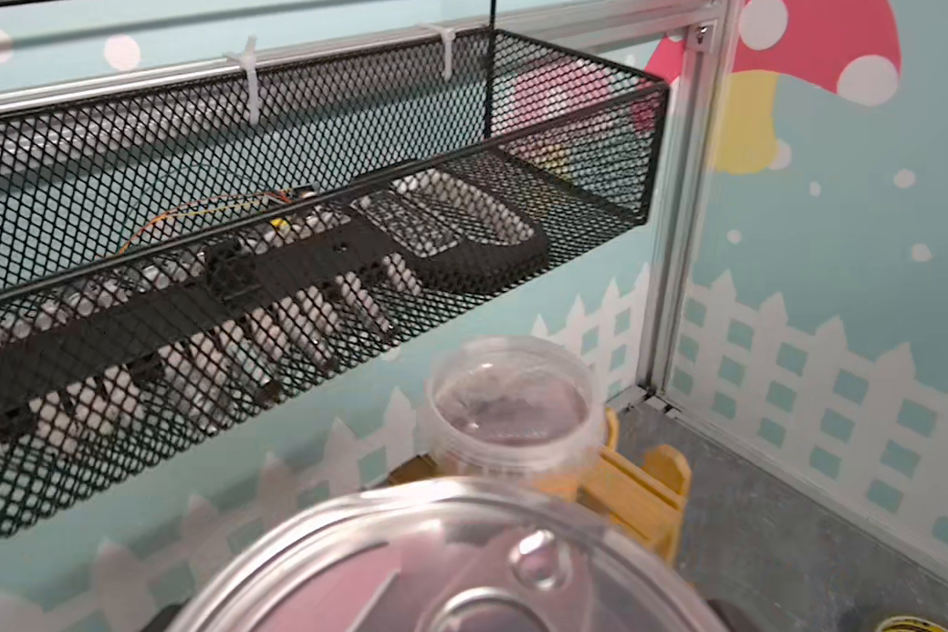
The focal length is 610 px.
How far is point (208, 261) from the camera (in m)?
0.279
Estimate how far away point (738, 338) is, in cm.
72.2
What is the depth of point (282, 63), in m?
0.341
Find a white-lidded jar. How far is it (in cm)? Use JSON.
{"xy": [513, 394], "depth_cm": 22.7}
